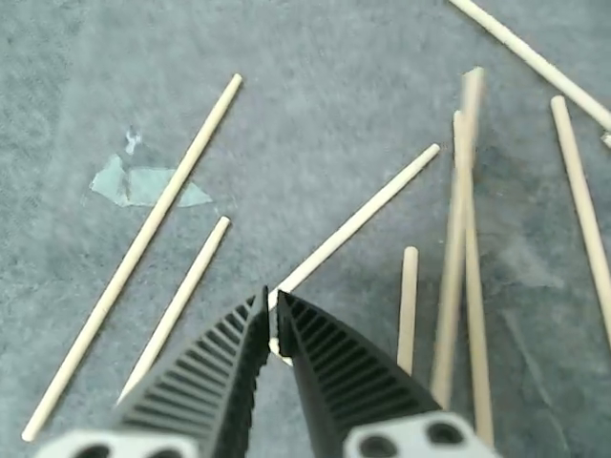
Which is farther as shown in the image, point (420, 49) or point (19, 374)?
point (420, 49)

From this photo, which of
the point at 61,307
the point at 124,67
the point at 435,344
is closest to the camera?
the point at 435,344

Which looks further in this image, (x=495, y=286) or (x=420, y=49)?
(x=420, y=49)

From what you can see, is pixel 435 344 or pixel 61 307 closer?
pixel 435 344

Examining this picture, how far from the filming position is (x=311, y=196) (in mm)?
199

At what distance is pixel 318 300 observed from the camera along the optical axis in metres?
0.184

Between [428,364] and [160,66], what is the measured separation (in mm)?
198

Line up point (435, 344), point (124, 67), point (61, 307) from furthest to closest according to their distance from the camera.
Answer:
point (124, 67) → point (61, 307) → point (435, 344)

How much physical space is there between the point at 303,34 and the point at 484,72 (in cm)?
9.3

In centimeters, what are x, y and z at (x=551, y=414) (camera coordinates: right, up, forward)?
(9.3, -6.9, 16.2)

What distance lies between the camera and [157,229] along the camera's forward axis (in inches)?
8.00

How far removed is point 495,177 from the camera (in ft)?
0.625

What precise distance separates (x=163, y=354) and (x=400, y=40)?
18.7cm

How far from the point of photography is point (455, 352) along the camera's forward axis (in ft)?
0.563

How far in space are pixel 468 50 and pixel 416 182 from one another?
7.4cm

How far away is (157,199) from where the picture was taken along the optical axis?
0.682 ft

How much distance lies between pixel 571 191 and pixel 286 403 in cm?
14.9

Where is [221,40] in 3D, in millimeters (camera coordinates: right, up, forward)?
(-44, 101, 231)

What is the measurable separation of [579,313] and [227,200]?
6.13 inches

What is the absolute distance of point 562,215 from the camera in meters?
0.182

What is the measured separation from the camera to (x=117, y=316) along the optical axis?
0.193m

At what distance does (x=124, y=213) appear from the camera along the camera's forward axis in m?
0.208

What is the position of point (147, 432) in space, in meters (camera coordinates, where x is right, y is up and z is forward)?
(-0.028, -0.037, 0.078)
